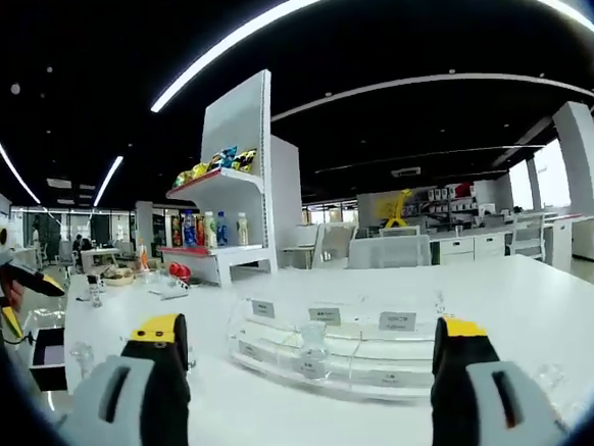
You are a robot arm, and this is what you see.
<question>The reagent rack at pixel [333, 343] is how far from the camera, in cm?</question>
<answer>about 26.9 cm</answer>
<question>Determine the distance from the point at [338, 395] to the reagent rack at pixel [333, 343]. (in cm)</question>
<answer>about 8.1 cm</answer>
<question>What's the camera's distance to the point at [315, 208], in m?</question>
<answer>about 5.603 m</answer>
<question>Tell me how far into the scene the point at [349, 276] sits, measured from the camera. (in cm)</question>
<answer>about 96.9 cm</answer>
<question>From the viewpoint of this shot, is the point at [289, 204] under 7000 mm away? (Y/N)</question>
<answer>Y</answer>
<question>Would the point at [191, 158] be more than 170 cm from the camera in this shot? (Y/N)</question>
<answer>Y</answer>
